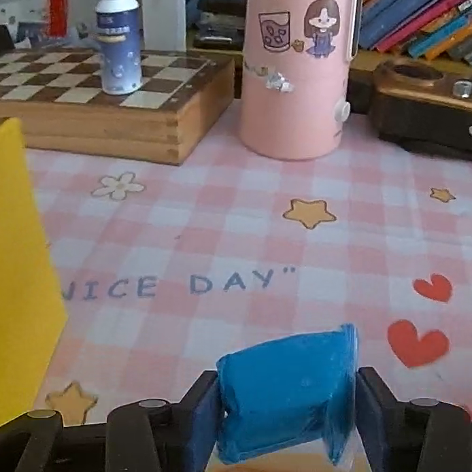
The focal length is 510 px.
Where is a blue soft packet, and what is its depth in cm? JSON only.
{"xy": [283, 402], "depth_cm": 13.2}
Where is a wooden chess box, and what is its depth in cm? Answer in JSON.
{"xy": [84, 103], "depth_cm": 35.9}
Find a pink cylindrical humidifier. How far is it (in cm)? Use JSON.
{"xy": [300, 54], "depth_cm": 34.0}
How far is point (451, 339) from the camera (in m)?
0.262
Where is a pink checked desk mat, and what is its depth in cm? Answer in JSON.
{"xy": [222, 230], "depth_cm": 32.0}
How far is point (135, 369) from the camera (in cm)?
23.2
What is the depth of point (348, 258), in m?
0.308
